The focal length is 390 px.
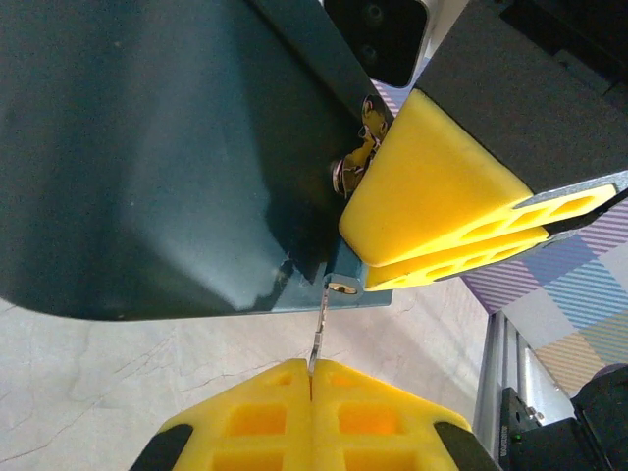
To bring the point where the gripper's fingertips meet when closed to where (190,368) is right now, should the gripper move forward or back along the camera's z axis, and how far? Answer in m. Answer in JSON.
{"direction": "forward", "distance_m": 0.104}

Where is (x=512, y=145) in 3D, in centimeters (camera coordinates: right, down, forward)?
(3.9, -1.8, 7.4)

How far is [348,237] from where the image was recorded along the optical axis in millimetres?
95

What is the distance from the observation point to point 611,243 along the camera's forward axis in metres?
0.56

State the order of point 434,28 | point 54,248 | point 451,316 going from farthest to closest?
point 451,316
point 434,28
point 54,248

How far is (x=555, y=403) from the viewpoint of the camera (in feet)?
1.84

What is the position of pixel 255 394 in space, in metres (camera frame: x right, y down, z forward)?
(-0.010, 0.030, 0.074)

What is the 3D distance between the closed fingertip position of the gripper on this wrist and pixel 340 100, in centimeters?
6.9

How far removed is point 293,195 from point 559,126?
0.06m

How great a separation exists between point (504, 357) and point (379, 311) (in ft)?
0.92

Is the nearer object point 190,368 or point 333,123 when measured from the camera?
point 333,123

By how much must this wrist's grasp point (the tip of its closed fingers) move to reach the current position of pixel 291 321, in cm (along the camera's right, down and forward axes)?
(-1.2, 2.4, 17.8)

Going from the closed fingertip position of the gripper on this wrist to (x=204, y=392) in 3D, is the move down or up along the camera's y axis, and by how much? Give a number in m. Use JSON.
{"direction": "down", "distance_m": 0.045}

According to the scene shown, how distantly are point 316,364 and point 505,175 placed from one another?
5.6 cm

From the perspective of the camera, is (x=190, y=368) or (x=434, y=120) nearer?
(x=434, y=120)

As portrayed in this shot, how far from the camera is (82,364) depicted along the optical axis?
16.3 cm

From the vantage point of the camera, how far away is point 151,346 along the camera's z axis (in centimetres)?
18.9

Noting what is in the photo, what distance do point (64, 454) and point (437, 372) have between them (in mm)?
321

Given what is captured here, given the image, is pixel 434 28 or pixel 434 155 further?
pixel 434 28

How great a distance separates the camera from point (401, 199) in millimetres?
84

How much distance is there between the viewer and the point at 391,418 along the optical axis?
7.0 centimetres

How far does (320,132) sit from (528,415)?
487 mm

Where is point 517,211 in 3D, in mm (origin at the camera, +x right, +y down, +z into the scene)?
(42, -5, 76)

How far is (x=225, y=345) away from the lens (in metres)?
0.22

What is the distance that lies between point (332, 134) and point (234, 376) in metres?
0.17

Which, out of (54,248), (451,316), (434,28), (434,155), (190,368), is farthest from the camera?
(451,316)

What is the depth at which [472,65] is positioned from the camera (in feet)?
0.26
